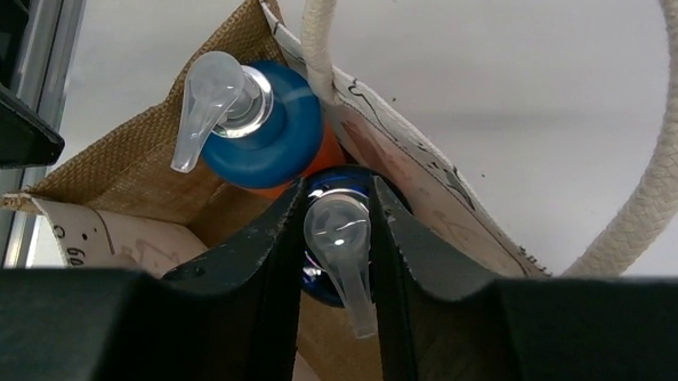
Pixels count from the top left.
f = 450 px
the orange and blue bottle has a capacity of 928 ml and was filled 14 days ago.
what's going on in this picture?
a black gripper is reaching into a tan bag with white rope handles that holds two pump-top bottles, on a pale surface.
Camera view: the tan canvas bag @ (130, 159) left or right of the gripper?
left
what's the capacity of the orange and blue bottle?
928 ml
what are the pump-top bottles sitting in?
a tan bag
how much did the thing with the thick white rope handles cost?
can't tell from the photo
